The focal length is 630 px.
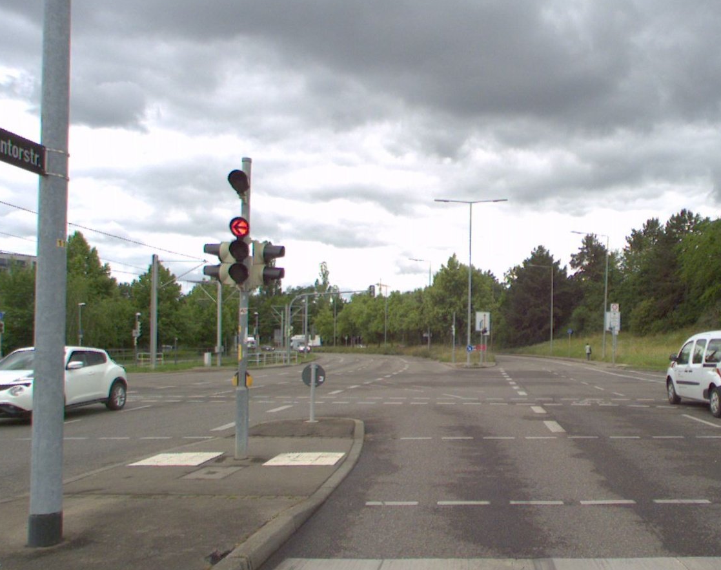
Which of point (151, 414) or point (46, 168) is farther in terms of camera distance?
point (151, 414)

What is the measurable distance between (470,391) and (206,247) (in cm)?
1335

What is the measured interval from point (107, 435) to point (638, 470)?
8.85 m

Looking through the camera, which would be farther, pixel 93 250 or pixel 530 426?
pixel 93 250

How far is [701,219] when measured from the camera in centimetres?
6369

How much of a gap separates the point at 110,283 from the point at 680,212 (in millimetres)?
60709

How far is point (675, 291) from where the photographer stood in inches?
2640

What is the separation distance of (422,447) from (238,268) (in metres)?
3.54

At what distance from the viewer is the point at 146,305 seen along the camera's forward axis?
74874 millimetres

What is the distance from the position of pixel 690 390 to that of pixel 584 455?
273 inches

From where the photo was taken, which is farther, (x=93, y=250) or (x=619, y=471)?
(x=93, y=250)

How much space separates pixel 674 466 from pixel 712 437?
2.83 m

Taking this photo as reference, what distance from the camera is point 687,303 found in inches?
2516

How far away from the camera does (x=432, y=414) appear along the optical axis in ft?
43.0

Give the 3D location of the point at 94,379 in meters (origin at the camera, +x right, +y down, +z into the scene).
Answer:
(-5.83, 2.20, 15.48)

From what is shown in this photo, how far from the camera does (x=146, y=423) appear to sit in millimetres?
13307

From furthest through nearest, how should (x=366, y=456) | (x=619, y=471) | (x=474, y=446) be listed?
(x=474, y=446), (x=366, y=456), (x=619, y=471)

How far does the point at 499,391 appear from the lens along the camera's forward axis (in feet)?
65.9

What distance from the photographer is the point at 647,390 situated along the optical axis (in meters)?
18.9

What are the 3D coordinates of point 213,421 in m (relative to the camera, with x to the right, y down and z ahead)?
(-2.81, 2.74, 13.10)

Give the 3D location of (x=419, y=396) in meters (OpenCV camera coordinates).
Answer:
(1.86, 3.28, 18.48)

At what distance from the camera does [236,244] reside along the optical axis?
8386mm

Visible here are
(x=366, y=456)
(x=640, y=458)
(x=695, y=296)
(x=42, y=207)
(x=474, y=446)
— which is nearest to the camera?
(x=42, y=207)
